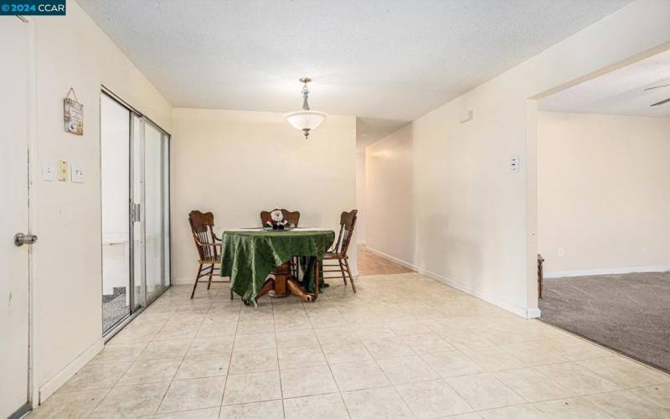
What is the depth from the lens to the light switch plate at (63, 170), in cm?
210.5
